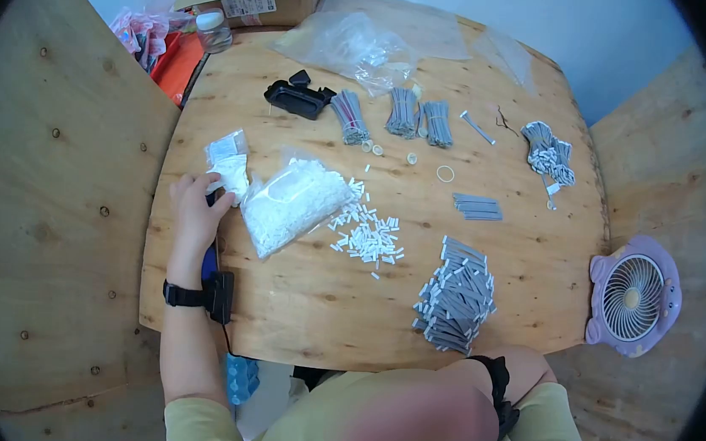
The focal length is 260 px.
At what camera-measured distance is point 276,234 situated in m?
0.349

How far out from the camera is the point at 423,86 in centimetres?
48.0

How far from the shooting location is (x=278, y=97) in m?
0.432

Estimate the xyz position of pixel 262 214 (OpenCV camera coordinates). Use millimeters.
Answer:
(-125, -8, 346)

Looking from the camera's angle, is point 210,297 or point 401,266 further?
point 401,266

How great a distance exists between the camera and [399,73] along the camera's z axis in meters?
0.456

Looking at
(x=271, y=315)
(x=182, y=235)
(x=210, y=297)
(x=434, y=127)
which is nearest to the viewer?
(x=182, y=235)

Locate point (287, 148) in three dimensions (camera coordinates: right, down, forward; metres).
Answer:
(-0.107, -0.120, 0.411)

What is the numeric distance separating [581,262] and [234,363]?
1086 mm

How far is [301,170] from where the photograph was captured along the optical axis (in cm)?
37.2

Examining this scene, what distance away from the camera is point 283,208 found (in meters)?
0.346

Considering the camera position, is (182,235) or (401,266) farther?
(401,266)

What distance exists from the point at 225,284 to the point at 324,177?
8.02 inches

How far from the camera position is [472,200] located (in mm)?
419

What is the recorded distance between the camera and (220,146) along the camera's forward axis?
1.284ft

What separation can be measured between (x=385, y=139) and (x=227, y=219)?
297 millimetres

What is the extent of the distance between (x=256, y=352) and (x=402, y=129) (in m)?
0.426

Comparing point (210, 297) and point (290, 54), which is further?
point (290, 54)

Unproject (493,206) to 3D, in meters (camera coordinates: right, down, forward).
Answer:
(0.255, -0.026, 0.422)

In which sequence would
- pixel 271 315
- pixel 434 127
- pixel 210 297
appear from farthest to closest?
pixel 434 127 > pixel 271 315 > pixel 210 297

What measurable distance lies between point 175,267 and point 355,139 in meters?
0.321

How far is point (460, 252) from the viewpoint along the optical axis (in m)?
0.392

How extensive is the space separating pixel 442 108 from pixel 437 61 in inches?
7.47
